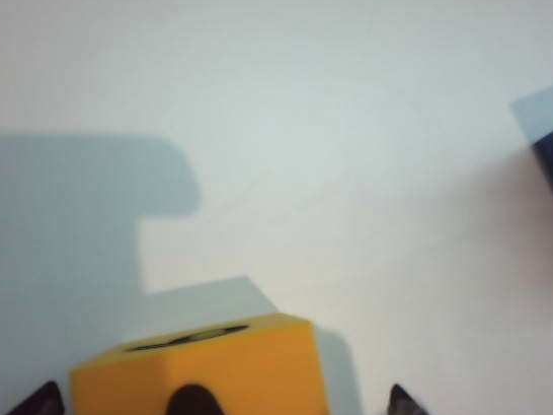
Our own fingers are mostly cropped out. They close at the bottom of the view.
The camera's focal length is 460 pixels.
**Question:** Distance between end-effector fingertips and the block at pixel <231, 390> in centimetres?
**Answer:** The fingertips are 0.3cm from the block at pixel <231, 390>.

